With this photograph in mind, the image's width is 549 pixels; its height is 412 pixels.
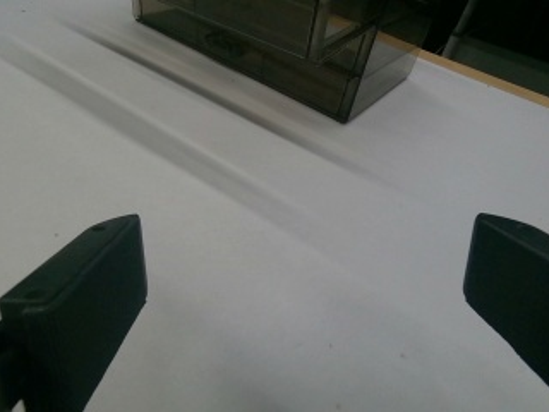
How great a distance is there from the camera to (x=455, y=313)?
16.9 centimetres

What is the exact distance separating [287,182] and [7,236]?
0.138 meters

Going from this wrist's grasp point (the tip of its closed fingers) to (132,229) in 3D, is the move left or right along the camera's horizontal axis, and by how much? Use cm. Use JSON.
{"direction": "left", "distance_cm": 4.2}

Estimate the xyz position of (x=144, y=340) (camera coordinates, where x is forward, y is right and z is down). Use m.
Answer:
(0.138, -0.048, 0.050)

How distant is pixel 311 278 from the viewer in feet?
0.559

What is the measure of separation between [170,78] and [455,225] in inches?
8.82

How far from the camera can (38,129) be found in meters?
0.215

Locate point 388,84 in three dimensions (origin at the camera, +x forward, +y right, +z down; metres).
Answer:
(0.315, 0.096, -0.102)

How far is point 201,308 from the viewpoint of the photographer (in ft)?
0.495

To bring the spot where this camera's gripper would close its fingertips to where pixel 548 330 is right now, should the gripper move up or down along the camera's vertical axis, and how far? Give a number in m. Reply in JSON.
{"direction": "down", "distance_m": 0.018}

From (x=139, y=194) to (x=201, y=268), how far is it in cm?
5.6

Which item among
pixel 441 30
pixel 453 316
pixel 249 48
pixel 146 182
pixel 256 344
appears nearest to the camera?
pixel 256 344

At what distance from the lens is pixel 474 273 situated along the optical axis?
89mm

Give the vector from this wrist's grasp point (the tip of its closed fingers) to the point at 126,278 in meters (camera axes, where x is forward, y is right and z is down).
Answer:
(-0.029, -0.042, 0.010)

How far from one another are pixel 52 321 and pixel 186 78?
10.15 inches

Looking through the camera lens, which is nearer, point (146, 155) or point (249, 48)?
point (146, 155)

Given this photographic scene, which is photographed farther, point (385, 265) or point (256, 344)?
point (385, 265)

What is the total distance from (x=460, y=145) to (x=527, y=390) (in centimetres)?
18.5

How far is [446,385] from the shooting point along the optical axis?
0.470 feet

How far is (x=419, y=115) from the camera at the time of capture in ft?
1.007

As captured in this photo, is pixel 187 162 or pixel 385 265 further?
pixel 187 162

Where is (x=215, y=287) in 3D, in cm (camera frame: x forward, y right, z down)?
(15.9, -2.5, 3.5)

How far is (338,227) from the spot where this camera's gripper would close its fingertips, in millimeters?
88

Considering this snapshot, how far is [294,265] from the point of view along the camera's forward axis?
0.174 meters

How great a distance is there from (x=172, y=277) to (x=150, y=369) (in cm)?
4.0

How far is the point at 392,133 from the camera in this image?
0.278 meters

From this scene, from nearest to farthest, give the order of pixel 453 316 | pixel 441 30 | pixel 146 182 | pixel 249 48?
pixel 453 316 → pixel 146 182 → pixel 249 48 → pixel 441 30
